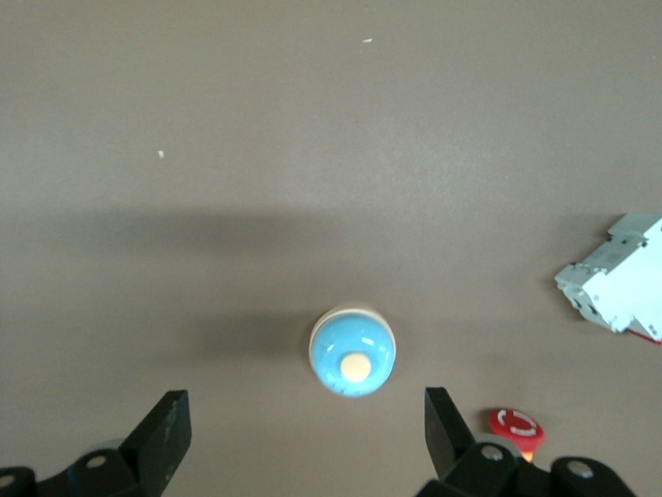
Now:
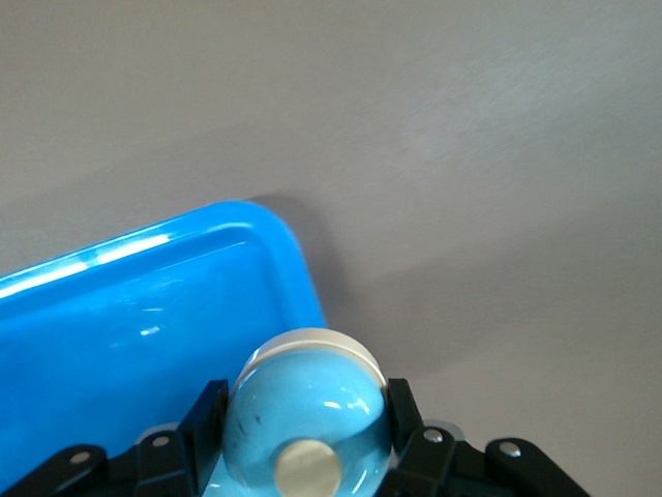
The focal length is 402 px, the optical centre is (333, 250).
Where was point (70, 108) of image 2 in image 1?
out of view
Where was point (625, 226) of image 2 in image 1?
[171, 363]
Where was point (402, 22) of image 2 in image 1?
[55, 146]
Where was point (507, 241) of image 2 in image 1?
[80, 337]
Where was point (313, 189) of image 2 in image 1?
out of view
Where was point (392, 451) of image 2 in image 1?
on the gripper
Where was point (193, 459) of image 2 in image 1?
on the gripper
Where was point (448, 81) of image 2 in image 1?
[75, 204]
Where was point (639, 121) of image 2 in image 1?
[205, 294]
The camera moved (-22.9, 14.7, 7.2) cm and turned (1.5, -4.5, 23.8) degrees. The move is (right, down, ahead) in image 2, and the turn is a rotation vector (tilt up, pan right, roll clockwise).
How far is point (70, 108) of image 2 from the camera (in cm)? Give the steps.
Match in image 1: out of view, so can't triangulate
Estimated depth ≈ 23.9 cm
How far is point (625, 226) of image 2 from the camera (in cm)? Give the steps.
Match in image 1: (171, 363)
Lens distortion: small
Corrected for the turn = (171, 363) rotated by (-1.5, 4.5, -23.8) degrees = (264, 420)
Shift in x = 264 - 625 = -361 px
Pixels from centre = 264 - 333 = -69 px
Depth = (focal length * move right - pixels from centre * move ahead) / shift = (402 * (-22.9) - (-69) * 7.2) / (-361) = (-9205.8 - (-496.8)) / (-361) = -8709 / (-361) = 24.1 cm
